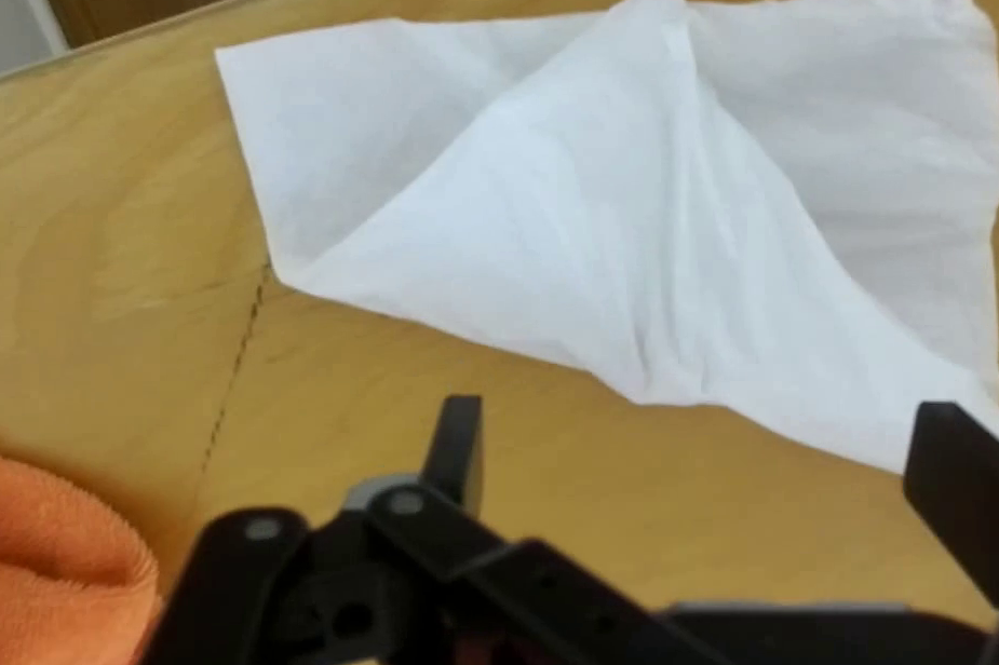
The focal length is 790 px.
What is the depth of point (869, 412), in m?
0.246
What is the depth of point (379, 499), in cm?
11.5
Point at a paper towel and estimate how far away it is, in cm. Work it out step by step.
Position in the image: (541, 230)
Endpoints: (251, 180), (992, 228)
Size in the image = √((992 - 251)² + (228 - 180)²) = 743 px
Real size ≈ 21.3 cm
Depth = focal length · real size / size in the image = 790 · 21.3 / 743 = 22.6 cm
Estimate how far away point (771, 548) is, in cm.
26.7
